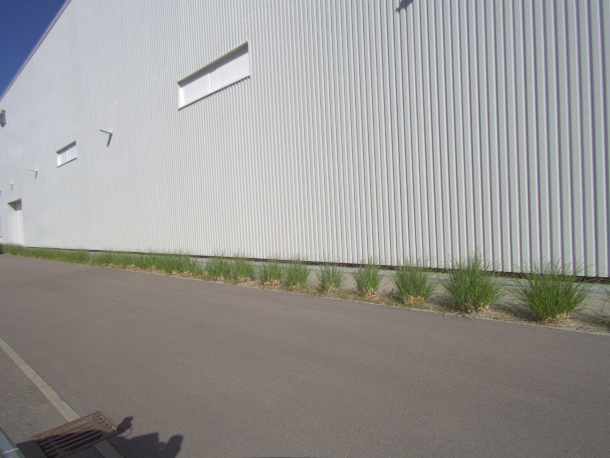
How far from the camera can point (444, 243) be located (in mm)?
7798

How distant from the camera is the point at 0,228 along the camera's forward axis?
46.3m

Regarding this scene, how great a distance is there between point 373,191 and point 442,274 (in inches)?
144

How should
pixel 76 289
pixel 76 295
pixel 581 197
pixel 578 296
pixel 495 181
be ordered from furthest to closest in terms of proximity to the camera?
pixel 76 289
pixel 76 295
pixel 495 181
pixel 581 197
pixel 578 296

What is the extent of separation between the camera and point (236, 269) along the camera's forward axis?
332 inches

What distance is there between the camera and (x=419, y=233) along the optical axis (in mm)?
8135

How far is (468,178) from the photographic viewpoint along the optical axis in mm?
7476

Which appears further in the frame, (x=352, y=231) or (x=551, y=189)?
(x=352, y=231)

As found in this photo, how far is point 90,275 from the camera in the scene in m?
11.8

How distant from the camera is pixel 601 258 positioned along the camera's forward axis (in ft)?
20.4

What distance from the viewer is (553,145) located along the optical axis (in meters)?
6.56

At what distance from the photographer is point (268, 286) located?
769 centimetres

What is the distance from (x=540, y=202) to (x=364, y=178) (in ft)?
11.4

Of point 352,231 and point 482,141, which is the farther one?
point 352,231

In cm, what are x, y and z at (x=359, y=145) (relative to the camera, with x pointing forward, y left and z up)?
(896, -126, 189)

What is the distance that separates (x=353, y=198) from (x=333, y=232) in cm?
103

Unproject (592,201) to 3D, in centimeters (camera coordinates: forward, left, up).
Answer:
(626, -450, 42)

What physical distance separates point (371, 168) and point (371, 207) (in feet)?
2.85

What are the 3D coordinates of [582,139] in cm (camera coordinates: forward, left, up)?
(627, -436, 138)

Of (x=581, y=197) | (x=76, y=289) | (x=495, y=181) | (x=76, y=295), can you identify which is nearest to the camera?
(x=581, y=197)

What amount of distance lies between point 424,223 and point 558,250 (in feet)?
7.68

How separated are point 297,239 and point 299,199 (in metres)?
1.05

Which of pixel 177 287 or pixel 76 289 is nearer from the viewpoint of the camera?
pixel 177 287
